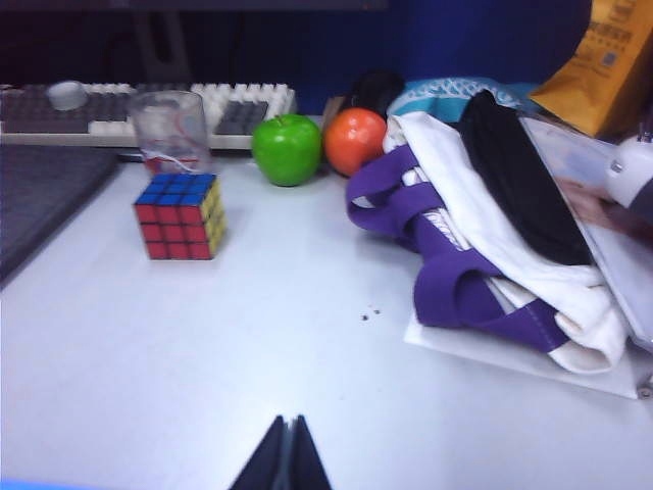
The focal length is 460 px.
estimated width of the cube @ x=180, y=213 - 0.077 m.
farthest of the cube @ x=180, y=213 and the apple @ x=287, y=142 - The apple.
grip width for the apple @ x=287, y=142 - 0.075 m.
